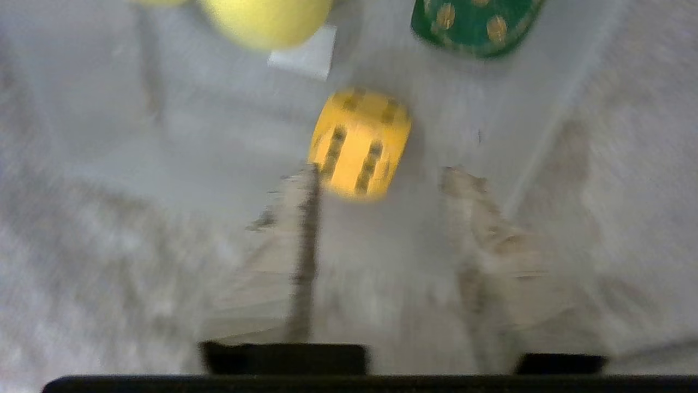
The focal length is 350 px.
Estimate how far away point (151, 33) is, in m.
0.25
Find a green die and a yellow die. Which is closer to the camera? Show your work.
Green die: at (474, 27), depth: about 15.8 cm
Yellow die: at (359, 141), depth: about 19.7 cm
Comparison: 15.8 < 19.7
Answer: green die
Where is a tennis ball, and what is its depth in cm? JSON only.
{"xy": [268, 18], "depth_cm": 17.4}
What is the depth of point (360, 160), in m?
0.20
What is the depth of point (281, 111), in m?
0.26
